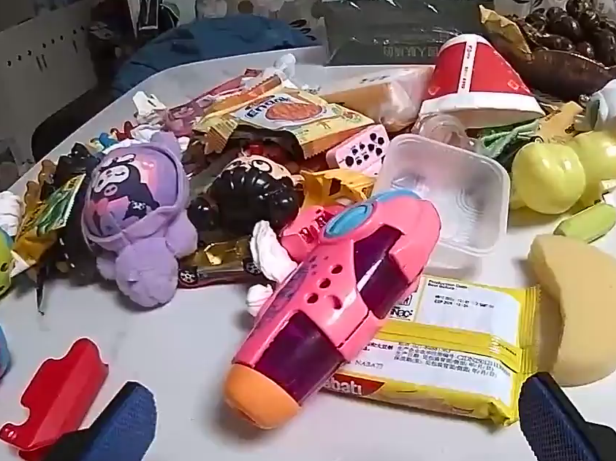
(1) Given the yellow sponge and the red-and-white paper cup, return the one closer to the camera.
Solution: yellow sponge
(2) What's the camera depth reading for the purple plush (centimeters)?
Solution: 23
(3) The pink toy blaster width (centimeters)?
Solution: 4
(4) Which one is more distant from the lens: the orange snack packet or the yellow wafer wrapper?
Solution: orange snack packet
